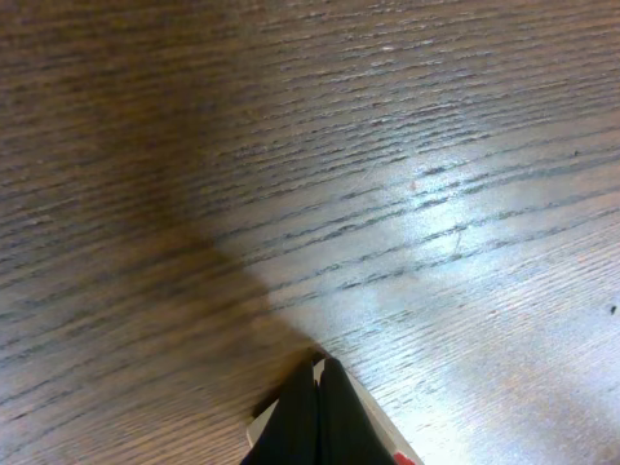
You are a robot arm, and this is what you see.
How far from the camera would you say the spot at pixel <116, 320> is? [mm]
approx. 87 mm
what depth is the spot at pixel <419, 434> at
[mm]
approx. 150 mm
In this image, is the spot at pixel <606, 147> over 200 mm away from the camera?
no
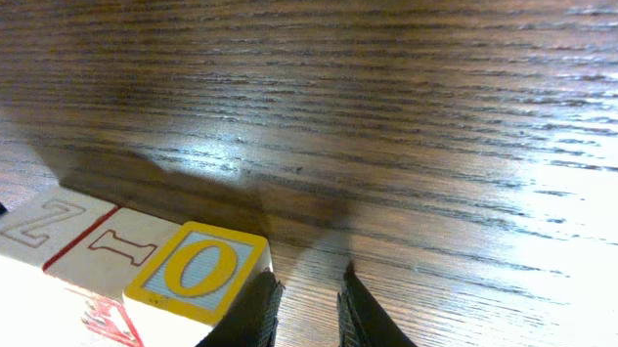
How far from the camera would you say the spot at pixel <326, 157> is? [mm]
approx. 75 mm
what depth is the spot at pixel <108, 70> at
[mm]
approx. 82 mm
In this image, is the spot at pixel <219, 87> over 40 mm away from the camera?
yes
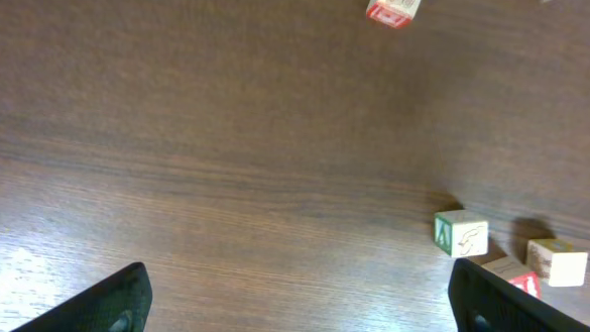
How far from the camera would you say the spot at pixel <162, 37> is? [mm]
approx. 249 mm
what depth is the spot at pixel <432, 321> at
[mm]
approx. 307 mm
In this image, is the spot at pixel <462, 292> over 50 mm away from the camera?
yes
